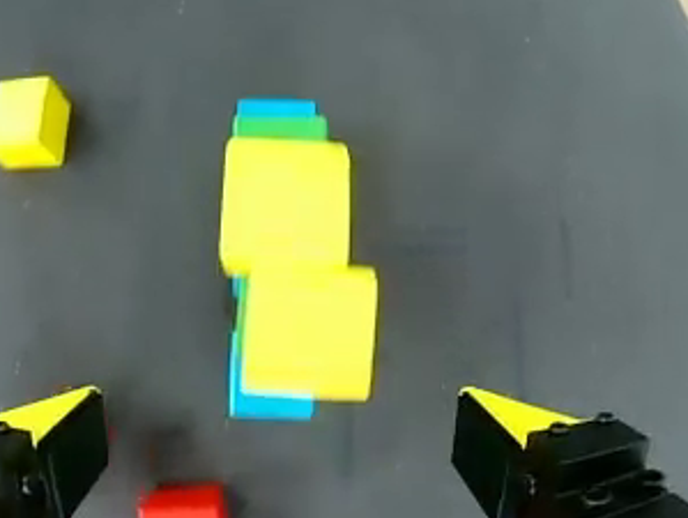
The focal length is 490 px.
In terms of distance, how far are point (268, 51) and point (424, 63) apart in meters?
0.077

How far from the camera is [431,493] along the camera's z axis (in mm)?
195

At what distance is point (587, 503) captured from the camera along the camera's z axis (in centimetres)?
6.9

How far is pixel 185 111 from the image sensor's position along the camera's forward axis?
20.0 centimetres

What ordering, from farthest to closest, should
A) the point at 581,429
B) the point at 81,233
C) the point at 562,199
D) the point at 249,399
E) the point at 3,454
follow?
the point at 562,199 > the point at 81,233 > the point at 249,399 > the point at 581,429 > the point at 3,454

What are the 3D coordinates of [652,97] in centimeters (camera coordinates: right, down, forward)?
(20.1, -9.8, 25.4)

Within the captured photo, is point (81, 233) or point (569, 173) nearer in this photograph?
point (81, 233)

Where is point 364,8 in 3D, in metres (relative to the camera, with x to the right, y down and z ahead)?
(0.013, -0.127, 0.225)

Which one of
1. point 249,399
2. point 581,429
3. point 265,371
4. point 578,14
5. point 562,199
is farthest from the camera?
point 578,14

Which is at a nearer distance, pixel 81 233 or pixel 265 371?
pixel 265 371

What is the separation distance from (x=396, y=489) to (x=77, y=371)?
0.143 m

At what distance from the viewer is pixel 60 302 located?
0.583 feet

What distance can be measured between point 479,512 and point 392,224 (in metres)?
0.139

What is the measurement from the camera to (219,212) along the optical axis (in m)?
0.196

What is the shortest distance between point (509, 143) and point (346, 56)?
0.090 m

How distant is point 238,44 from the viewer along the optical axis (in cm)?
20.9

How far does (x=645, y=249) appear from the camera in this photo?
0.233 meters

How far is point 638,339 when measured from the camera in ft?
0.737

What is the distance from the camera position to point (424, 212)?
21.2 cm

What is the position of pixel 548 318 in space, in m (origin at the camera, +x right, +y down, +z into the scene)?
(0.097, 0.029, 0.216)

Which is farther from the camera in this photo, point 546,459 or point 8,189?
point 8,189

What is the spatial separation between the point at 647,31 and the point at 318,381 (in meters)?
0.330

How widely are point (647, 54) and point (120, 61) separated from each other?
0.323 meters
